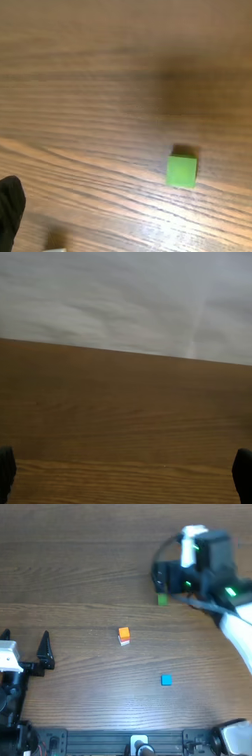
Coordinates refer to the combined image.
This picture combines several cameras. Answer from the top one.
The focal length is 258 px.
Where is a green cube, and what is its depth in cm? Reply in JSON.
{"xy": [181, 170], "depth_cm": 24.1}
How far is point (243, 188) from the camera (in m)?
0.251
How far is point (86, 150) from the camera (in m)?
0.282
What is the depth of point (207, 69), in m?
0.269
